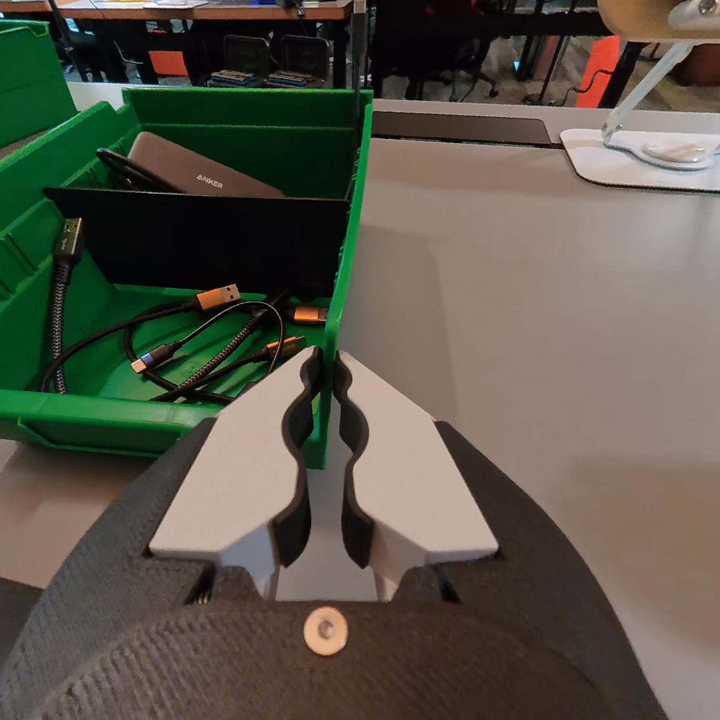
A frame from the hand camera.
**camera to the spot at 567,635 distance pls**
5 cm

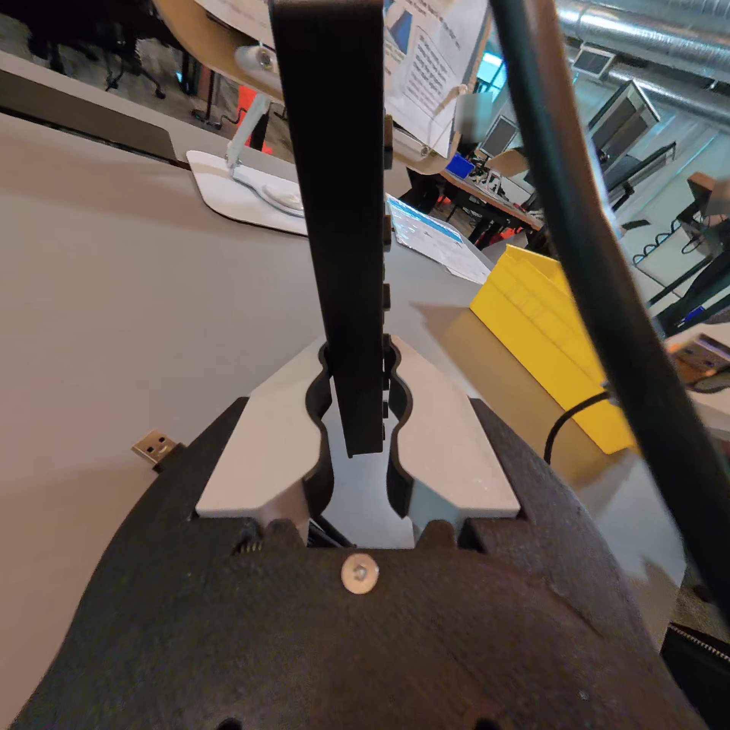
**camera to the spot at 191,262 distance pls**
26 cm

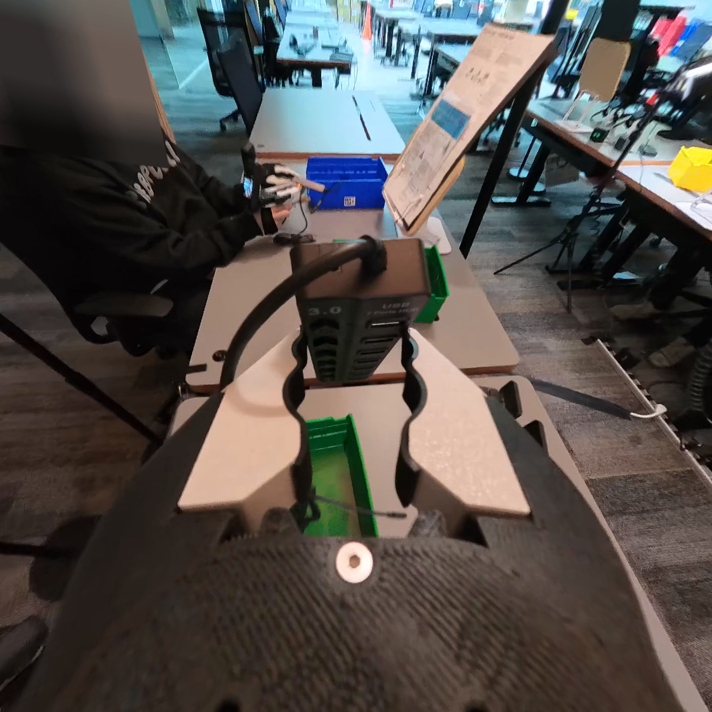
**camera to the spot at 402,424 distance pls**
60 cm

